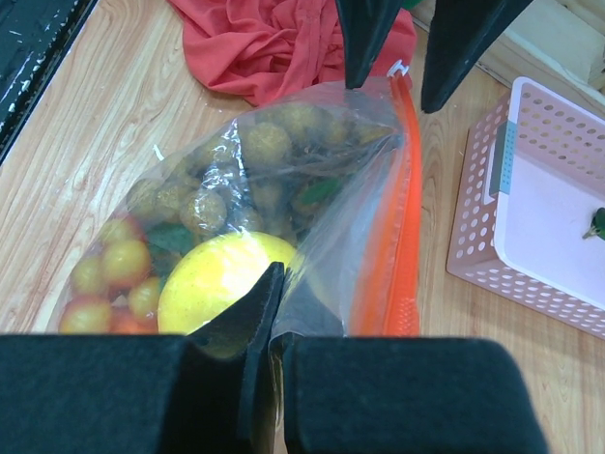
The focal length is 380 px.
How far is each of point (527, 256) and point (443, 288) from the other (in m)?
0.12

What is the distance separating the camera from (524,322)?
0.40 metres

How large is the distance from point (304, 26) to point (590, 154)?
360 millimetres

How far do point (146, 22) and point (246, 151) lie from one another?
264mm

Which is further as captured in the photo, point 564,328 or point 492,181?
point 564,328

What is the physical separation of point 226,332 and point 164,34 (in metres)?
0.37

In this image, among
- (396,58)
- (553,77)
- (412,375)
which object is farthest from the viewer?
(553,77)

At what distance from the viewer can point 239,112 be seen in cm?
36.1

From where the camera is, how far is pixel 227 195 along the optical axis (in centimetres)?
18.0

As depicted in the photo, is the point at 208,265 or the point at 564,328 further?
the point at 564,328

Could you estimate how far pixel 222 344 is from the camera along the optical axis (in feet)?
0.24

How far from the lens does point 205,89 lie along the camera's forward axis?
35.8 cm

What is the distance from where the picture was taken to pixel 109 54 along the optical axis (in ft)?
1.11

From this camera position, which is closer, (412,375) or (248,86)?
(412,375)

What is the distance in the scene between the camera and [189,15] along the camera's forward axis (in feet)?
1.16

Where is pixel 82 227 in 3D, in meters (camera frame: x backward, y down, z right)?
(-0.293, 0.000, -0.173)

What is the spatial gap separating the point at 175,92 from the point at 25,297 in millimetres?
210

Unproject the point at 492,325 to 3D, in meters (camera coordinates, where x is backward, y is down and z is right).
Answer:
(-0.387, 0.101, 0.196)

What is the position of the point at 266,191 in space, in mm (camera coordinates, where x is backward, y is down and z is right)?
(-179, -17, -17)

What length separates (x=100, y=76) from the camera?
330 mm

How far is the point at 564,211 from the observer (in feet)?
1.51

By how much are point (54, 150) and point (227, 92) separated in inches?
6.03

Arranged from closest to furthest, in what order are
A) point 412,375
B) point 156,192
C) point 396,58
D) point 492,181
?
point 412,375, point 156,192, point 492,181, point 396,58
